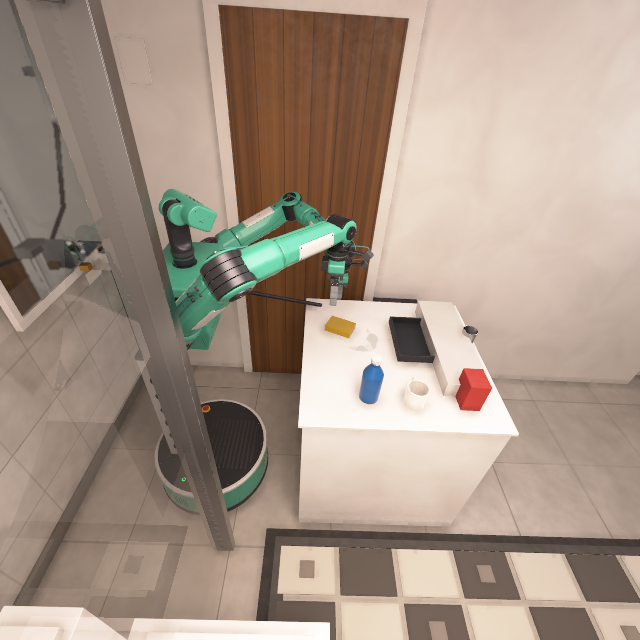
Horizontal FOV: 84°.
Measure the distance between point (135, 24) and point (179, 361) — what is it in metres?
1.456

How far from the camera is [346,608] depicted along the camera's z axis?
5.082ft

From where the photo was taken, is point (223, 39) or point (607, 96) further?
point (607, 96)

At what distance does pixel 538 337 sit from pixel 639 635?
156.5 cm

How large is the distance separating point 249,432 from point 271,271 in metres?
1.373

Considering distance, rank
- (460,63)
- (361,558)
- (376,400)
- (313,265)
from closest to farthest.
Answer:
(376,400), (460,63), (361,558), (313,265)

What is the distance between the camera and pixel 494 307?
2303 mm

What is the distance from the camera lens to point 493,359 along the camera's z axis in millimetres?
2601

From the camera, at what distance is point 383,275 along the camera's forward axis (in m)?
2.156

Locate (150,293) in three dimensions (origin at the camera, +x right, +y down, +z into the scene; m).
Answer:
(-0.371, -0.058, 0.771)

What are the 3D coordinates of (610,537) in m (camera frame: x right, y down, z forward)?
(1.543, 1.156, 1.871)

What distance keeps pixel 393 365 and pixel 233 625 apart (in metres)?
1.072

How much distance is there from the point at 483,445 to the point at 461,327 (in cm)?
54.9

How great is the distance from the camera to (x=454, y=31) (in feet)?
4.700

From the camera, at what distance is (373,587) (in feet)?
5.295

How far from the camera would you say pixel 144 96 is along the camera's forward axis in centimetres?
158.1

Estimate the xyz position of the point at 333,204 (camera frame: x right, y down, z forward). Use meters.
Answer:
(0.071, -0.604, 1.842)

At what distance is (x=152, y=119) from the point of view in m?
1.638

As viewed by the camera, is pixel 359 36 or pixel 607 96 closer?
pixel 359 36

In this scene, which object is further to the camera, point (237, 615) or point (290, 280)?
point (290, 280)

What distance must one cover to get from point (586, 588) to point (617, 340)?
162.0 cm

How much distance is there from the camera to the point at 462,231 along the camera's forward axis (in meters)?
1.974

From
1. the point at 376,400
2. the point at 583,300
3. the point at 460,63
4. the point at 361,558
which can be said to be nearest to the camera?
the point at 376,400
